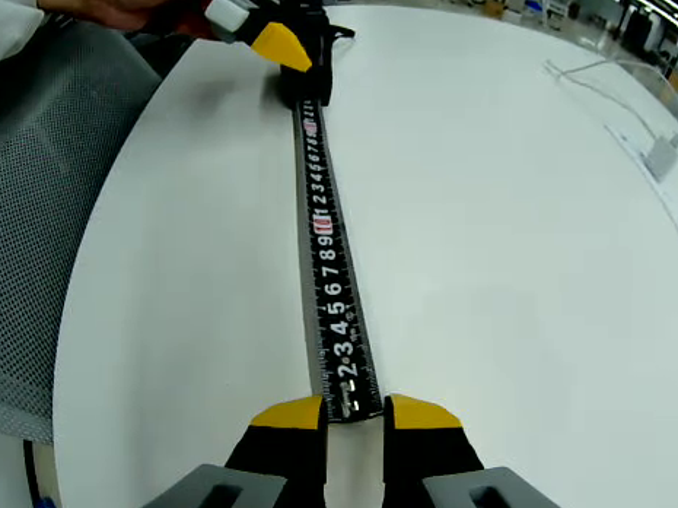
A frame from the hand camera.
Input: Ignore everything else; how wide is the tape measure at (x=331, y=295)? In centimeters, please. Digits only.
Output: 2.6
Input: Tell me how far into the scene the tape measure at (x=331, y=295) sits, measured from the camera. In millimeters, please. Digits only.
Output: 144
